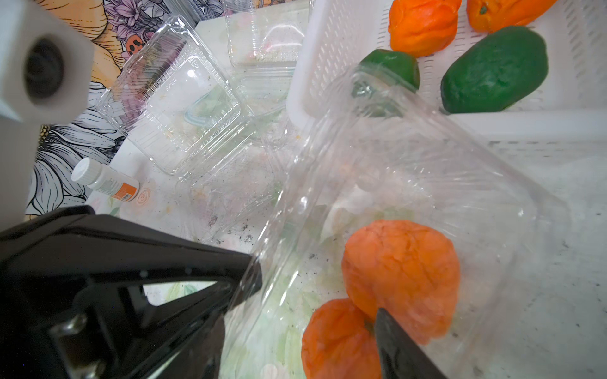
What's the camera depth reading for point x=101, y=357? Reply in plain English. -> The z-distance from the camera to point x=101, y=357 is 8.7 cm.
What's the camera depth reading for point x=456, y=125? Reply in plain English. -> The z-distance from the camera to point x=456, y=125 is 13.2 cm.
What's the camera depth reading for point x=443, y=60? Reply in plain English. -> The z-distance from the camera to point x=443, y=60 is 25.9 cm.
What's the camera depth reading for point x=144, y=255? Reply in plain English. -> The z-distance from the camera to point x=144, y=255 is 8.7 cm.
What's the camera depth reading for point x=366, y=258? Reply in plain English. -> The z-distance from the camera to point x=366, y=258 is 13.7 cm.
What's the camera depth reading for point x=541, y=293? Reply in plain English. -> The z-distance from the camera to point x=541, y=293 is 16.4 cm.
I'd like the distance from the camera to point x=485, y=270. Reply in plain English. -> Point x=485, y=270 has a depth from the camera of 18.0 cm.
